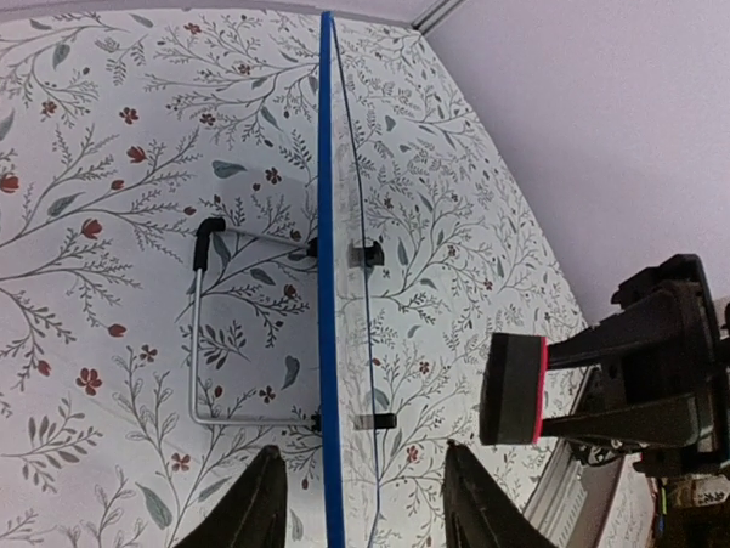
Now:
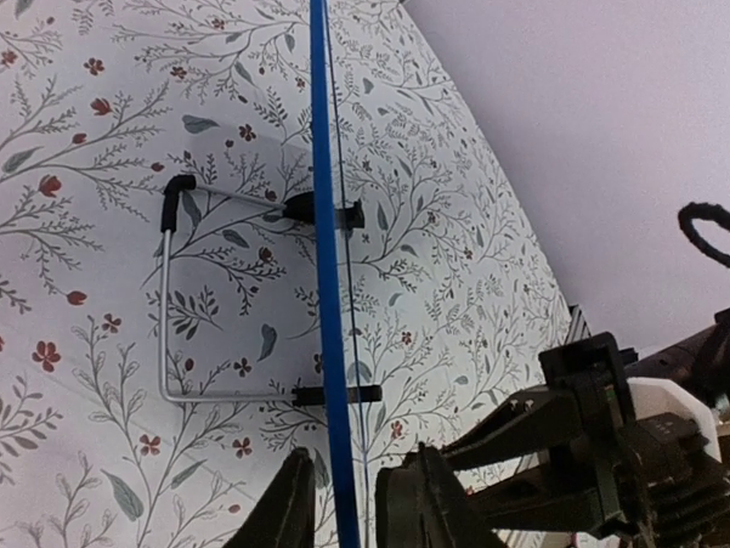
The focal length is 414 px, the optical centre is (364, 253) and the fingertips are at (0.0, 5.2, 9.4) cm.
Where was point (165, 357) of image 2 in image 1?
[196, 385]
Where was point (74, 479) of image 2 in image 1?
[111, 490]
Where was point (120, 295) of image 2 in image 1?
[156, 329]
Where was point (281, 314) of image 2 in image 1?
[304, 346]
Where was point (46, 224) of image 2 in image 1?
[89, 263]
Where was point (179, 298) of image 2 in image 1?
[209, 331]
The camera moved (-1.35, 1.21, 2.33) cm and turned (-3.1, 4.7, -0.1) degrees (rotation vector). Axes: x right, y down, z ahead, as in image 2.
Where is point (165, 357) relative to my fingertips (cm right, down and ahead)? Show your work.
Same point in image 1: (196, 385)
Lens distortion: too large to triangulate
Depth ≈ 21.4 cm
Right of the camera ≈ -11.4 cm
Down from the camera ≈ 6.0 cm
Offset = (right, down, depth) - fingertips = (-11.4, 6.0, 21.4) - (0.0, 5.2, 9.4) = (-11.4, 0.8, 12.0) cm
Would the fingertips close on that exact spot? no
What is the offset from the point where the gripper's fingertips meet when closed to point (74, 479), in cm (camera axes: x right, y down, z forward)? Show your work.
Same point in image 1: (111, 490)
Lens distortion: too large to triangulate
Depth ≈ 16.5 cm
Right of the camera ≈ -15.9 cm
Down from the camera ≈ 12.4 cm
Offset = (right, down, depth) - fingertips = (-15.9, 12.4, 16.5) - (0.0, 5.2, 9.4) = (-15.9, 7.2, 7.1) cm
Would the fingertips close on that exact spot? no
